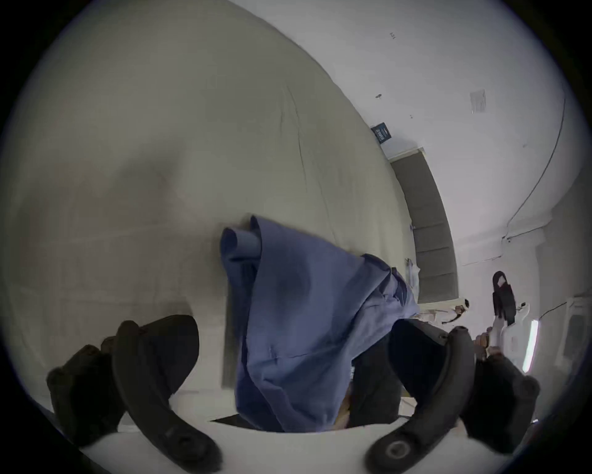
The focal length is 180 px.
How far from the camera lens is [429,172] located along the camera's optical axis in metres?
0.983

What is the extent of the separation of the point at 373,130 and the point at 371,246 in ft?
3.627

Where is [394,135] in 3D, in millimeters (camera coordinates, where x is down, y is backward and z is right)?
(-779, -1046, 747)

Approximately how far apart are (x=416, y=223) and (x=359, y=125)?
2.354 feet

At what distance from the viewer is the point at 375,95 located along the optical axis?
0.767 meters

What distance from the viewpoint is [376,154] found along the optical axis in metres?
0.795

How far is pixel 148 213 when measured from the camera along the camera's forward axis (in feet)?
0.281

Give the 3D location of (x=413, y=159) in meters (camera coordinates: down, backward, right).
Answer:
(-0.616, -1.086, 0.923)

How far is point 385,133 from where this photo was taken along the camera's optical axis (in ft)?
3.432

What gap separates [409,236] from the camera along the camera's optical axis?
898 mm

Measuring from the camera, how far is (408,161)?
1.114 meters

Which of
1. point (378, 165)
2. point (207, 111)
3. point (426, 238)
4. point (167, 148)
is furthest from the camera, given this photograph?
point (426, 238)

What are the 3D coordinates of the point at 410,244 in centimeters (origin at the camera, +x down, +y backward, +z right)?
(4.1, -87.8, 66.2)

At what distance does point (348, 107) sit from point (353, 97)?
26.1 centimetres

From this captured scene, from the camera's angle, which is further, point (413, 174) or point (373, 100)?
point (413, 174)

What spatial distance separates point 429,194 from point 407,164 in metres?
0.313

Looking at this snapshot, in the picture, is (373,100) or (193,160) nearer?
(193,160)

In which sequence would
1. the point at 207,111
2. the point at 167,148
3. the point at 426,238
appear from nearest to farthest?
the point at 167,148
the point at 207,111
the point at 426,238

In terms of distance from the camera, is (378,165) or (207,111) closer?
(207,111)

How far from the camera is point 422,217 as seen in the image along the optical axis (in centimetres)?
96.2

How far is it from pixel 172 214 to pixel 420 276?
119.0cm

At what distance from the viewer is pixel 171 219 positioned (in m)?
0.097
